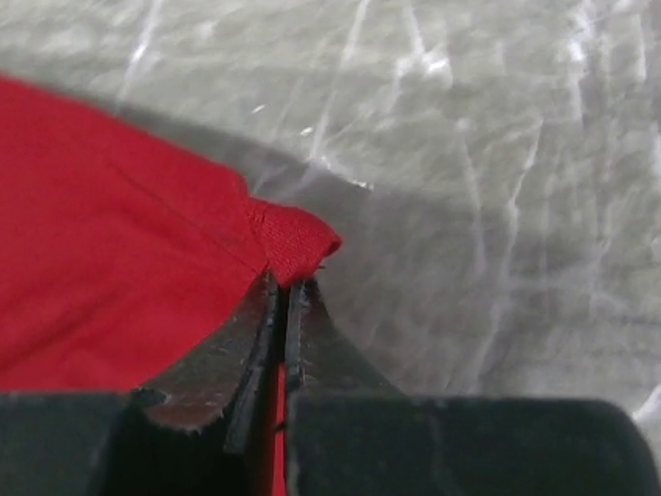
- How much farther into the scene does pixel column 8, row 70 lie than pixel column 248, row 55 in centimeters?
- 5.4 cm
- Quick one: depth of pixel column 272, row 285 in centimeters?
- 13.4 cm
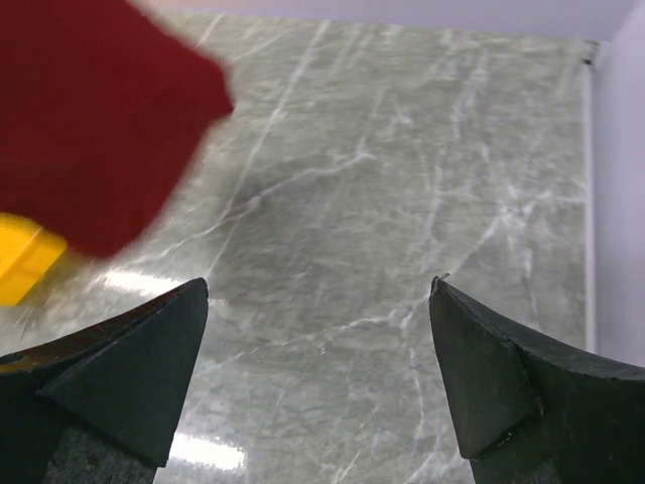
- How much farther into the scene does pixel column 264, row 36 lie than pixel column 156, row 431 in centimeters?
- 42.2 cm
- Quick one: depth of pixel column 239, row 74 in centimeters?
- 51.6 cm
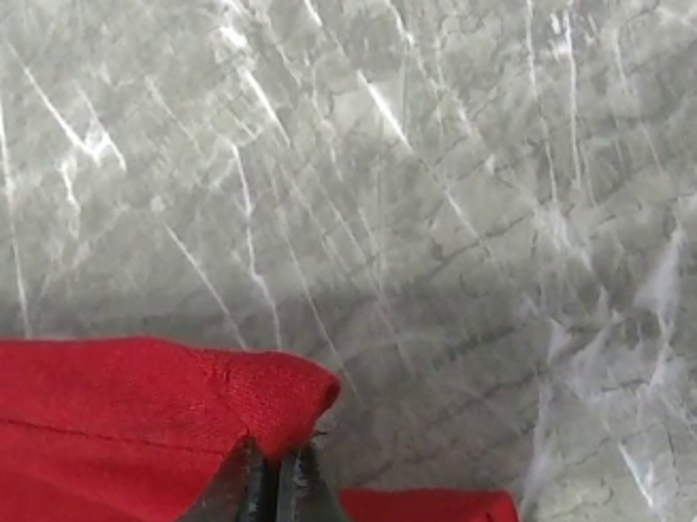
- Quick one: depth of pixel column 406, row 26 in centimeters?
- 22.4 cm
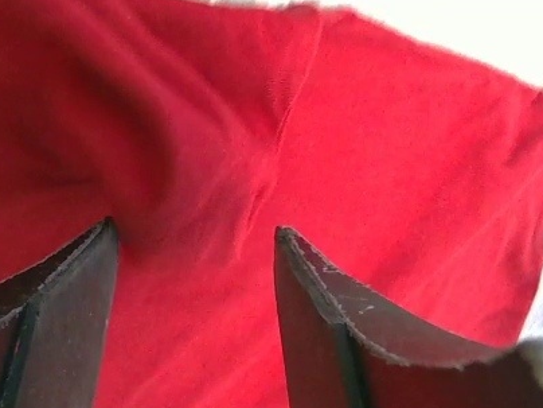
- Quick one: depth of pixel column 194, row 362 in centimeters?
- 24.5 cm
